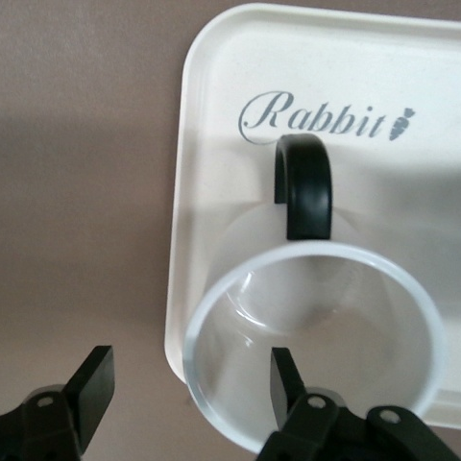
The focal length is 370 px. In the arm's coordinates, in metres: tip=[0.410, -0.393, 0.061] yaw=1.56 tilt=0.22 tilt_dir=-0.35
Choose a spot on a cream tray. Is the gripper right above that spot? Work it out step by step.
Cream tray: pixel (221, 58)
Going straight down, the gripper lands at: (205, 302)
Offset right in the picture ≈ 0.012 m
Offset up in the picture ≈ 0.137 m
Picture right, in the arm's axes = (cos(yaw), sin(yaw)) = (cos(1.56), sin(1.56)) = (0.011, 1.000)
Picture up, in the arm's axes = (-sin(yaw), cos(yaw)) = (-1.000, 0.011)
Move = offset right · picture right + offset up · picture up = 0.012 · (0.011, 1.000) + 0.137 · (-1.000, 0.011) = (-0.137, 0.014) m
Goal = tip + move = (0.410, -0.393) + (-0.137, 0.014) = (0.273, -0.379) m
Distance to move = √((-0.137)² + 0.014²) = 0.138 m
Lined up (within 0.02 m)? 0.138 ≥ 0.02, so no
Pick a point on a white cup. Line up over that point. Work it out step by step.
White cup: pixel (317, 337)
Going straight down, the gripper lands at: (205, 302)
Offset right in the picture ≈ 0.066 m
Offset up in the picture ≈ -0.014 m
Picture right, in the arm's axes = (cos(yaw), sin(yaw)) = (cos(1.56), sin(1.56)) = (0.011, 1.000)
Picture up, in the arm's axes = (-sin(yaw), cos(yaw)) = (-1.000, 0.011)
Move = offset right · picture right + offset up · picture up = 0.066 · (0.011, 1.000) + (-0.014) · (-1.000, 0.011) = (0.015, 0.066) m
Goal = tip + move = (0.410, -0.393) + (0.015, 0.066) = (0.425, -0.327) m
Distance to move = √(0.015² + 0.066²) = 0.068 m
Lined up before the move (within 0.02 m)? 0.068 ≥ 0.02, so no
